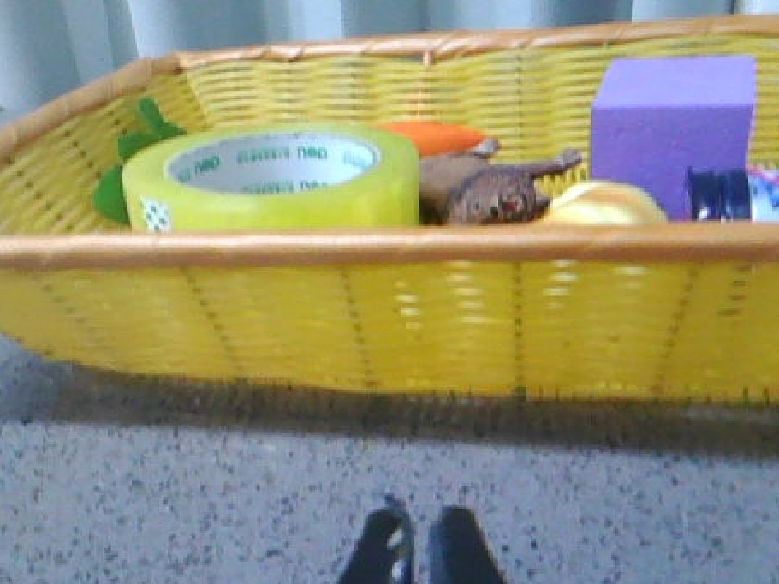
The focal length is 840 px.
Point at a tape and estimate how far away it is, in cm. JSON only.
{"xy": [300, 177], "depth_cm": 36.3}
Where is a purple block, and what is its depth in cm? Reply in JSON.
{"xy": [670, 117], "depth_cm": 32.9}
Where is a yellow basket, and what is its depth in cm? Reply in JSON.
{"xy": [677, 310], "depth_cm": 21.7}
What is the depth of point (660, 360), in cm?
23.6
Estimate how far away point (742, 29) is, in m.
0.422
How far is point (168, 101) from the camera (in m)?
0.451
